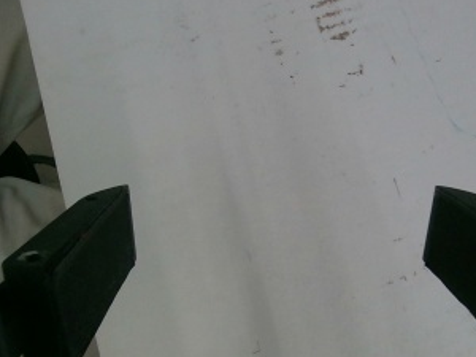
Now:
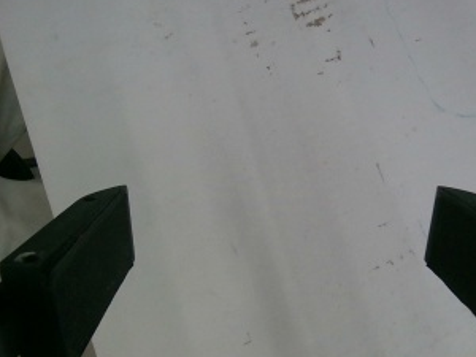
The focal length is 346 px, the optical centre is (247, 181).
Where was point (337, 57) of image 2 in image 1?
[359, 72]
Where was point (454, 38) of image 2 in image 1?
[473, 62]
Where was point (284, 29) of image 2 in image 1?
[309, 40]
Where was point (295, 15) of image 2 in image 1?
[321, 27]
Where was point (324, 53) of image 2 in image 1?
[347, 66]
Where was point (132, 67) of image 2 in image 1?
[156, 66]
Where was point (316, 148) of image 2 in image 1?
[335, 159]
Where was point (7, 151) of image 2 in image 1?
[10, 142]
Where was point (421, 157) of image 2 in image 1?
[436, 176]
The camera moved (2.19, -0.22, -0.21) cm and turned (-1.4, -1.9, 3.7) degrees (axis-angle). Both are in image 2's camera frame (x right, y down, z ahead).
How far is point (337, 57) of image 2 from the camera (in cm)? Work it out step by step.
Match in image 1: (359, 72)
Lens distortion: small
With the camera's turn undone = (359, 72) rotated by (1.4, 1.9, -3.7) degrees = (365, 54)
Shift in x = 365 - 337 = 28 px
Pixels from centre = 365 - 247 = 118 px
Depth = (focal length * move right - pixels from centre * move ahead) / shift = (346 * 2.19 - 118 * (-0.21)) / 28 = (757.74 - (-24.78)) / 28 = 782.52 / 28 = 27.9 cm
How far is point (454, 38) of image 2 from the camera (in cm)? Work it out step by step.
Match in image 1: (473, 62)
Lens distortion: small
With the camera's turn undone = (473, 62) rotated by (1.4, 1.9, -3.7) degrees = (483, 34)
Shift in x = 483 - 454 = 29 px
Pixels from centre = 483 - 247 = 236 px
Depth = (focal length * move right - pixels from centre * move ahead) / shift = (346 * 2.19 - 236 * (-0.21)) / 29 = (757.74 - (-49.56)) / 29 = 807.3 / 29 = 27.8 cm
